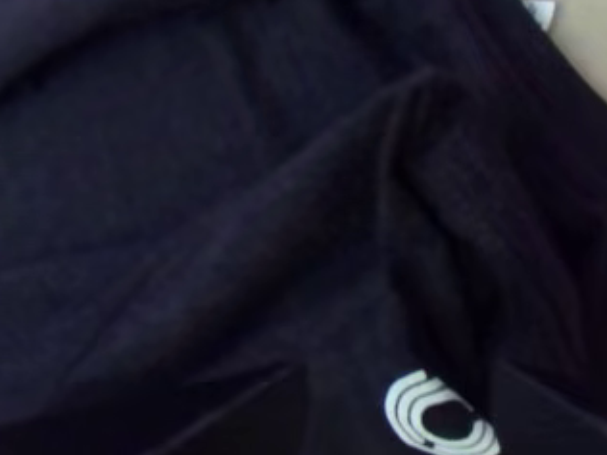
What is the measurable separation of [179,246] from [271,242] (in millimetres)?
48

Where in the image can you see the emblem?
(417,406)

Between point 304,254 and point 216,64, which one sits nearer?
point 304,254

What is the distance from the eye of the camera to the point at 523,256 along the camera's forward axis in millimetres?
140

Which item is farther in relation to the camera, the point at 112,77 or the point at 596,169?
the point at 112,77

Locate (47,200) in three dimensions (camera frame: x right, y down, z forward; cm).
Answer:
(-11.1, -1.1, 27.0)

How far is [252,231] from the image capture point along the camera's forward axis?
187mm

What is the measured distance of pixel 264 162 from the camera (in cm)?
21.3

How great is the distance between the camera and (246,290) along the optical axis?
0.19 metres

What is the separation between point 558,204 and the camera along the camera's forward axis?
152 millimetres

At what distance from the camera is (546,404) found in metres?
0.07

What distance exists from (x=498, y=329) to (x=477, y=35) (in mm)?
83

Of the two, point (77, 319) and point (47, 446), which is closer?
point (47, 446)

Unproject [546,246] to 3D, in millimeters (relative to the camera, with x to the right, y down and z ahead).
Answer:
(55, 5, 142)

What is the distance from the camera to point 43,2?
24.6 centimetres

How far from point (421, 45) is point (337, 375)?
9.5 centimetres

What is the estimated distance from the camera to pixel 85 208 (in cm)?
25.6

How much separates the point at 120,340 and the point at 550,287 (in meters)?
0.15
